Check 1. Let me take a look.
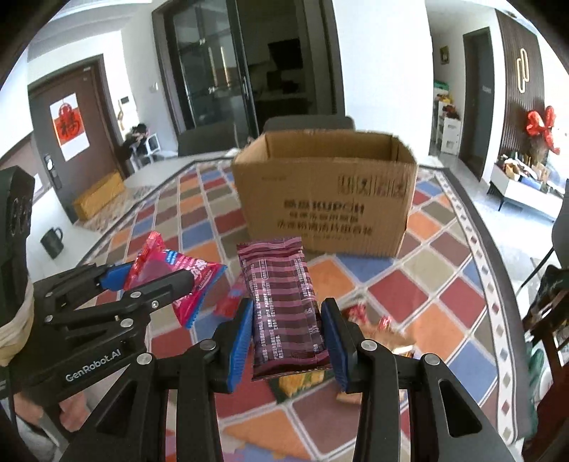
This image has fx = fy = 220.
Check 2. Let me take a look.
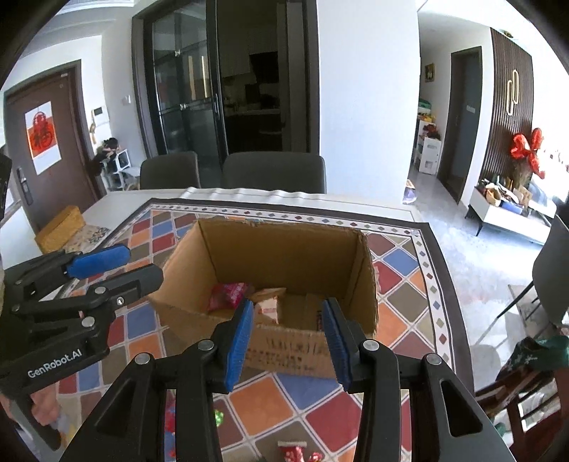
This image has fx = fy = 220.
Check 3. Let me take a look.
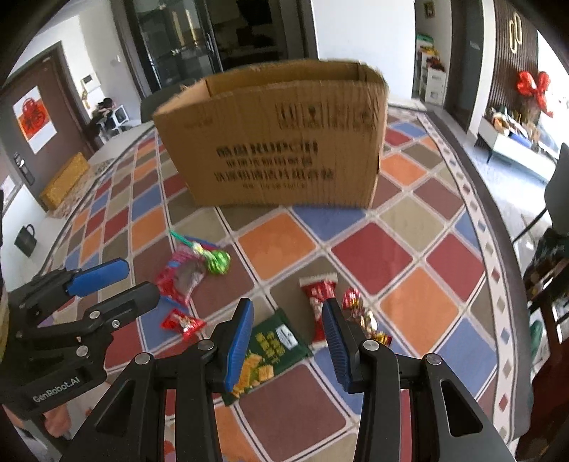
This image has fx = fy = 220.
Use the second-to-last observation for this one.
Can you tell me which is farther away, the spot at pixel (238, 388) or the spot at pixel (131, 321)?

spot at pixel (131, 321)

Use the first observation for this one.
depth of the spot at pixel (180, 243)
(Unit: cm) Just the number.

40.1

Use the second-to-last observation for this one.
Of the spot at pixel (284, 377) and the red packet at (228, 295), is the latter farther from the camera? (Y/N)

Y

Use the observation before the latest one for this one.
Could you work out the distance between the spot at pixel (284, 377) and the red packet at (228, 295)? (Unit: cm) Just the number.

15.0

